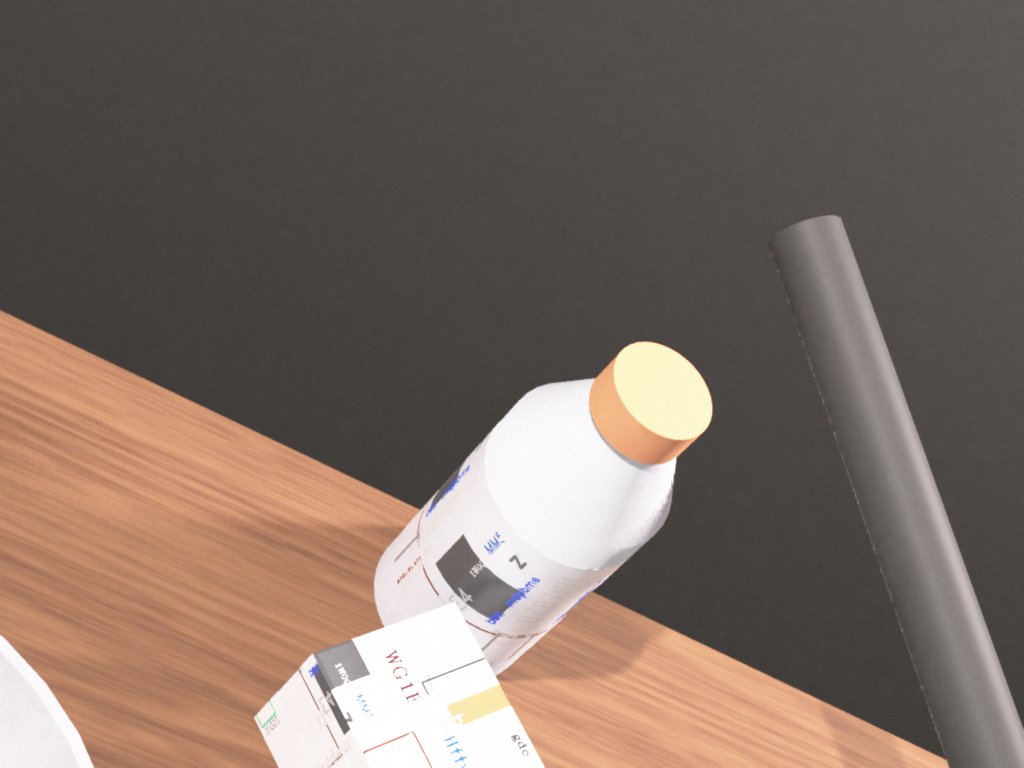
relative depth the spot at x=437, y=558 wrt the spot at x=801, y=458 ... -0.482 metres
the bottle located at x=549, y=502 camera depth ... 0.491 metres
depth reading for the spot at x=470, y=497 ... 0.514 metres
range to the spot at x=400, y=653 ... 0.501 metres
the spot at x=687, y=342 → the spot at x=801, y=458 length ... 0.105 metres
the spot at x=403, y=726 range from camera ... 0.489 metres
